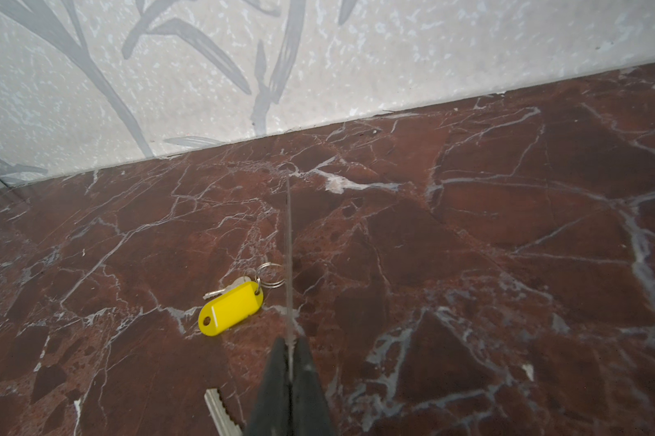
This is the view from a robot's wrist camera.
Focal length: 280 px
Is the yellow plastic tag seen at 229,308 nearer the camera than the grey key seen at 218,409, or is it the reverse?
Closer: the grey key
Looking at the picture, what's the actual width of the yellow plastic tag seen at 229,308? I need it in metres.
roughly 0.021 m
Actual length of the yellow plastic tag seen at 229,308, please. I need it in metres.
It measures roughly 0.048 m.
